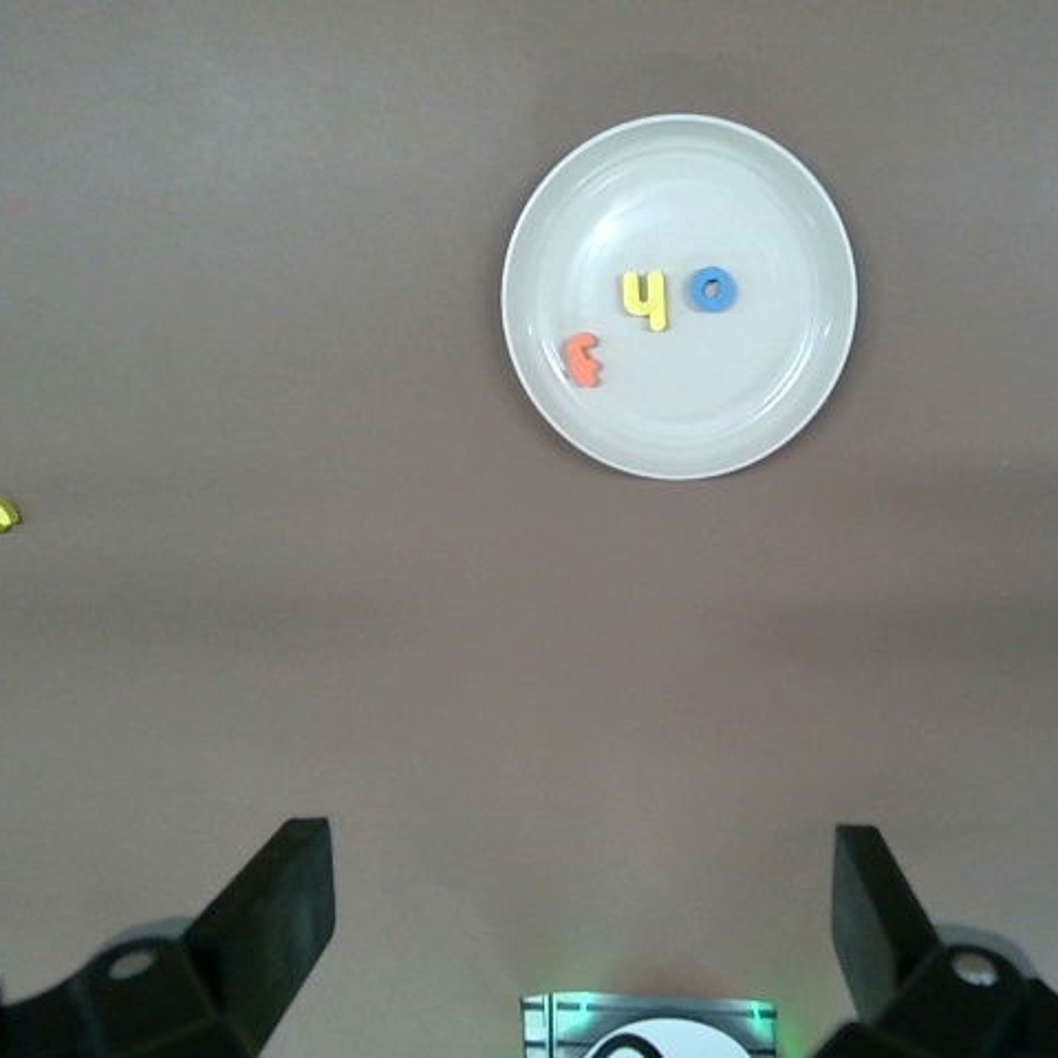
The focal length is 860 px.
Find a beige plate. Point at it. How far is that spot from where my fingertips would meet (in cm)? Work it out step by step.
Where the fingertips would meet: at (590, 843), depth ≈ 16.4 cm
Beige plate: at (765, 417), depth ≈ 50.6 cm
Forward = object depth - fingertip depth = 50.6 - 16.4 = 34.2 cm
Right of the fingertips ≈ 8.1 cm
Down from the fingertips ≈ -12.8 cm
Total distance = √(forward² + right² + down²) = √(34.2² + 8.1² + (-12.8)²) = 37.4 cm
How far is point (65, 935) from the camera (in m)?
0.653
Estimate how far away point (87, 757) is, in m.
0.605
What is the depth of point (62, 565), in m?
0.561
